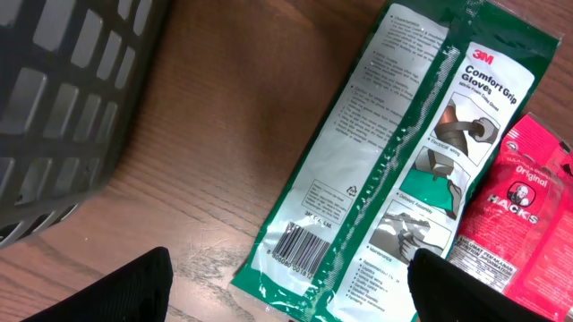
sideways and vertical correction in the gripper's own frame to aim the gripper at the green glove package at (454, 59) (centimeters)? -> Right 13.1 centimeters, then up 4.5 centimeters.
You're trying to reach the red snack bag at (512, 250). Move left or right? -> Right.
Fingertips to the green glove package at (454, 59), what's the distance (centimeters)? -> 21.7 centimeters.
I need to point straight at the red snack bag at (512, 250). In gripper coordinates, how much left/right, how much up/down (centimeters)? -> Right 16.4 centimeters, then down 7.8 centimeters.
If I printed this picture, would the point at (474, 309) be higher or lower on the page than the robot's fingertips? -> Lower.
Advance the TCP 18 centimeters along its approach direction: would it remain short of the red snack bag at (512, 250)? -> No.
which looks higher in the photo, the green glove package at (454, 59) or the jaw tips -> The green glove package at (454, 59).
